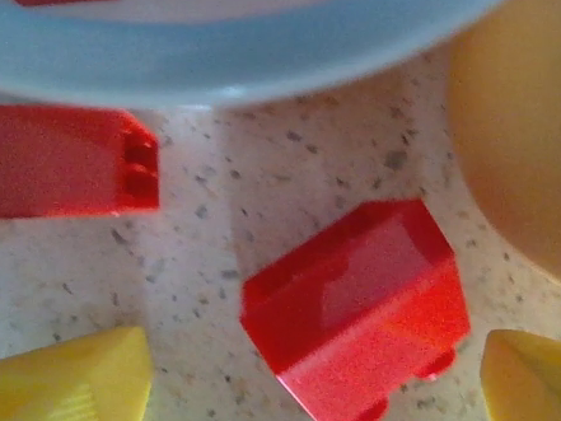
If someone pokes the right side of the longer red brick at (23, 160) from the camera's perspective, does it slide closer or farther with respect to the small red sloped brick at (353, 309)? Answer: farther
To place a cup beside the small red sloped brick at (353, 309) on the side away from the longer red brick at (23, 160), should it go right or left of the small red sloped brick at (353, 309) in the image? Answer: right
